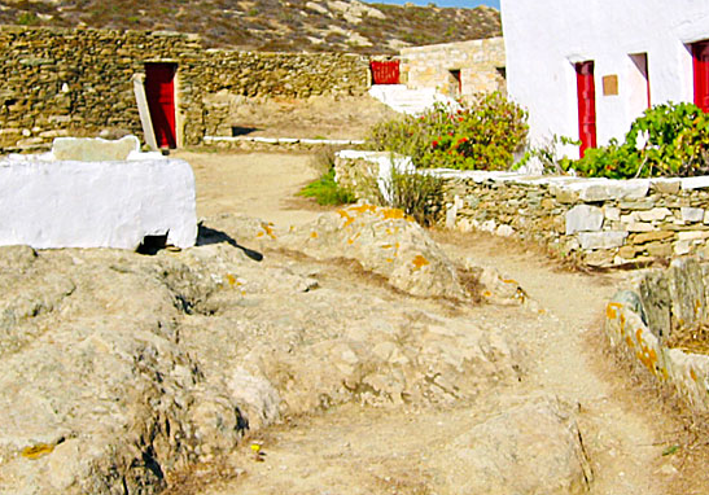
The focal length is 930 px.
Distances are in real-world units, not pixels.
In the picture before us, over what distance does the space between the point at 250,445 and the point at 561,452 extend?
57.6 inches

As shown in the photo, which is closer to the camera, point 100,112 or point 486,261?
point 486,261

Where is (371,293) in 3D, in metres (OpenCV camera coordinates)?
(0.13, 0.34, 6.98)

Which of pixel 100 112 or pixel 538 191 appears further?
pixel 100 112

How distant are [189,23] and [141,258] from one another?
1260 inches

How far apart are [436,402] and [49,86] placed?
57.4ft

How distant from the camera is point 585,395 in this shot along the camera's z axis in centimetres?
549

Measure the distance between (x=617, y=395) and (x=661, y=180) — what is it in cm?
437

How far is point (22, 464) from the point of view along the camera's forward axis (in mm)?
3824

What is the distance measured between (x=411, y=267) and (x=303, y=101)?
62.9 feet

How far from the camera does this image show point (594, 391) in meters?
5.55

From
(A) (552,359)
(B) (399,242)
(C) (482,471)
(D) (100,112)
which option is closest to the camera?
(C) (482,471)

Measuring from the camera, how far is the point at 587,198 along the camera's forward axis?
30.5ft

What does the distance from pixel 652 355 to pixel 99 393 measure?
10.1 feet

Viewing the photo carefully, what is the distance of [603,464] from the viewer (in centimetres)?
451

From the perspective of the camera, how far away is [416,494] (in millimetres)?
4001

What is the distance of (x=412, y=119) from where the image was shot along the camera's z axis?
46.8 feet

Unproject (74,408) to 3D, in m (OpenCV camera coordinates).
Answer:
(-1.24, 0.71, 4.16)

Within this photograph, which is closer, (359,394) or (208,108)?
(359,394)

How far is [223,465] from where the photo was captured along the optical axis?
428 cm

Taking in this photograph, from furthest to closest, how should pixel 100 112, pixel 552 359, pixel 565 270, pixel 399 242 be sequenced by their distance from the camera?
pixel 100 112 > pixel 565 270 > pixel 399 242 > pixel 552 359

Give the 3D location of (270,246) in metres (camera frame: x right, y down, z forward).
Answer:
(-0.76, -0.01, 8.39)

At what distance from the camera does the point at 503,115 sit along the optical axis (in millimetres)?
13466
